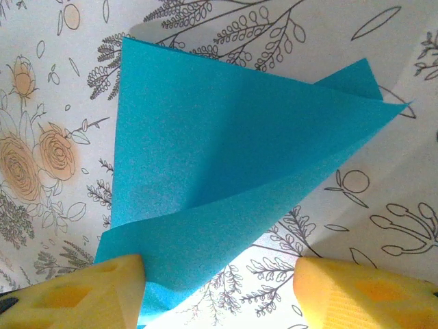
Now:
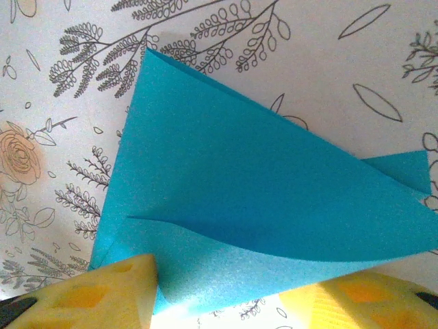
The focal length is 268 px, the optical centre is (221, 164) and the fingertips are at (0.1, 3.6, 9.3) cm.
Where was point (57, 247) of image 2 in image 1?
[86, 239]
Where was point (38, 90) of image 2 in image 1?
[77, 94]
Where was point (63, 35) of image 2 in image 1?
[101, 44]
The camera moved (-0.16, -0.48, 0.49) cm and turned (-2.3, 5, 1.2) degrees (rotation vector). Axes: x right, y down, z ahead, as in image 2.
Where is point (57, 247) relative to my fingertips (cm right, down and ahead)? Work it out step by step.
In image 1: (86, 239)
Lens distortion: small
Corrected for the turn = (86, 239) rotated by (2.3, -5, -1.2) degrees = (59, 234)
Disparity in y = 234 - 247 = -13 px
Pixels from centre = 234 - 164 = 70 px
Depth = (focal length * move down - pixels from centre * move ahead) / disparity = (268 * (-0.48) - 70 * 0.49) / (-13) = (-128.64 - 34.3) / (-13) = -162.94 / (-13) = 12.5 cm
Right of the camera = (x - centre x) * depth / focal length = (57 - 221) * 12.5 / 268 = -7.6 cm
Down from the camera = (y - centre y) * depth / focal length = (247 - 164) * 12.5 / 268 = 3.9 cm
Offset = (right, down, depth) - fingertips = (-7.6, 3.9, 12.5) - (0.1, 3.6, 9.3) = (-7.7, 0.3, 3.2) cm
If I closed now, would that point be between the fingertips? no
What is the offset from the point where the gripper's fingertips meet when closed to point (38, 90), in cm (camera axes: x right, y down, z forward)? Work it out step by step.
In image 1: (77, 94)
Lens distortion: small
Corrected for the turn = (77, 94) rotated by (2.3, -5, -1.2) degrees = (42, 82)
Disparity in y = 82 - 90 = -8 px, too small to triangulate
Depth ≈ 10.3 cm
Right of the camera = (x - centre x) * depth / focal length = (38 - 221) * 10.3 / 268 = -7.0 cm
Down from the camera = (y - centre y) * depth / focal length = (90 - 164) * 10.3 / 268 = -2.8 cm
Offset = (right, down, depth) - fingertips = (-7.0, -2.8, 10.3) - (0.1, 3.6, 9.3) = (-7.1, -6.4, 1.0) cm
If I closed now, would that point be between the fingertips? no
